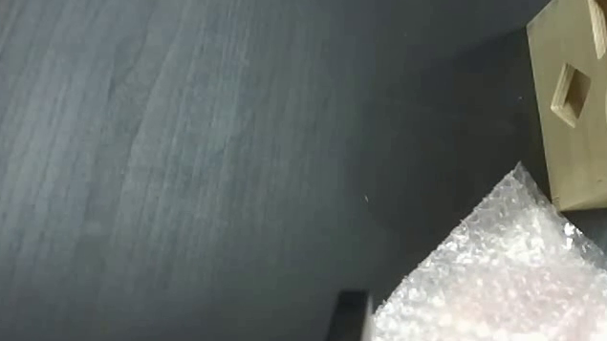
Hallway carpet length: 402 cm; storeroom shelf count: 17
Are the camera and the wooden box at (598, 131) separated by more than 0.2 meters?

Yes.

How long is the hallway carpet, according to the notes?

402 cm

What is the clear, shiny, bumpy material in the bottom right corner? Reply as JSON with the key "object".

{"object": "bubble wrap"}

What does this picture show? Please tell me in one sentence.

A dark wood-grain surface with a piece of clear bubble wrap in the lower right corner and part of a light wooden box with cut-out holes at the upper right.

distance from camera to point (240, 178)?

Its depth is about 0.449 meters.

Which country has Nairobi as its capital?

Kenya

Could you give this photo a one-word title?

Tabletop

